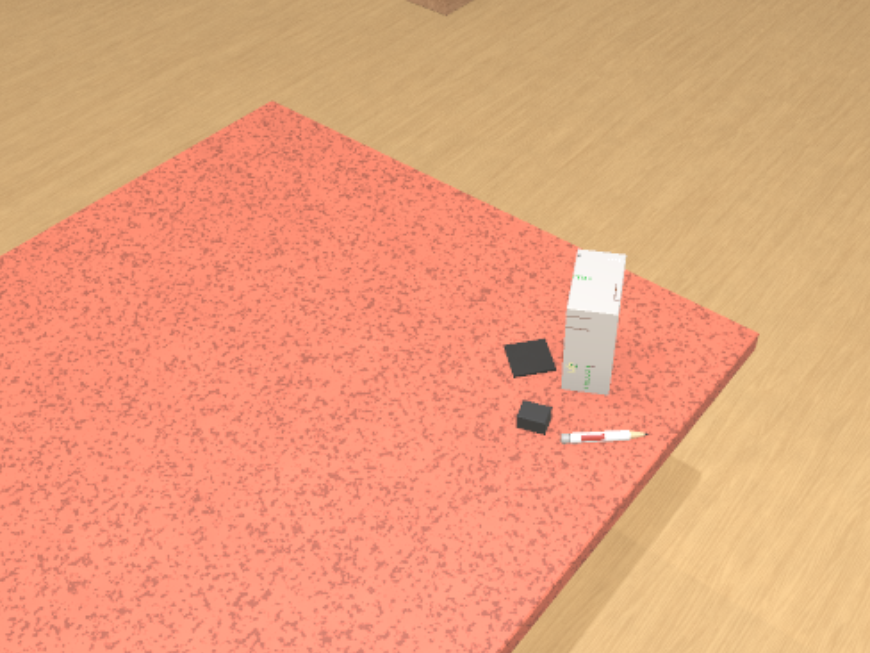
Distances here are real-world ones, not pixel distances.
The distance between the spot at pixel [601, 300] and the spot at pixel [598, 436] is 135 millimetres.
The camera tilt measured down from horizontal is 45°.
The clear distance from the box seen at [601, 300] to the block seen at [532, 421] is 42 millimetres.
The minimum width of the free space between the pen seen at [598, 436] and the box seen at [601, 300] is 52 millimetres.
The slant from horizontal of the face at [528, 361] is 0°.
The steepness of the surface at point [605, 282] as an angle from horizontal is 0°.
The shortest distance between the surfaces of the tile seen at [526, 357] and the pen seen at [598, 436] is 89 millimetres.
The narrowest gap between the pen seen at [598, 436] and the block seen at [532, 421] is 16 millimetres.
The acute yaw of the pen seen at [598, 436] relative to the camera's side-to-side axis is 1°.
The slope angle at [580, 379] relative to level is 90°.
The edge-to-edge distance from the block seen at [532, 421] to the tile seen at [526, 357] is 47 millimetres.
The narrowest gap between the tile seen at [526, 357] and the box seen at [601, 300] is 8 millimetres.
